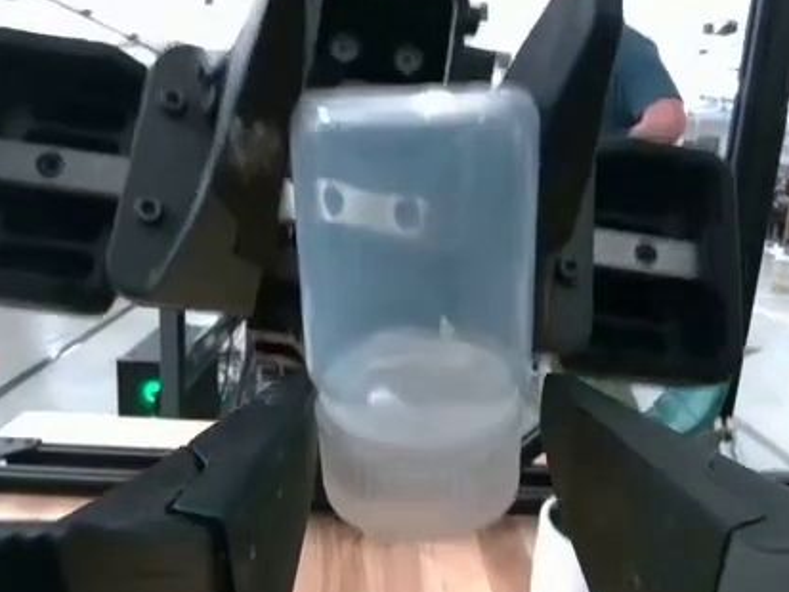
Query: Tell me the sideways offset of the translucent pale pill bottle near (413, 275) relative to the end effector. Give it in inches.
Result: Left by 0.2 in.
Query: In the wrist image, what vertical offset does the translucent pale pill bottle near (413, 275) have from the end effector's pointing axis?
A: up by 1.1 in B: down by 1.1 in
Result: A
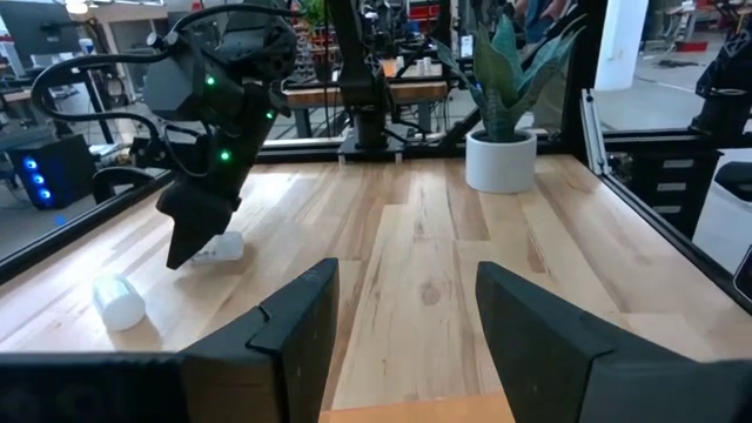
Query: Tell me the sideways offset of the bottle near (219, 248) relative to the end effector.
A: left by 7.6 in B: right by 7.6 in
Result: A
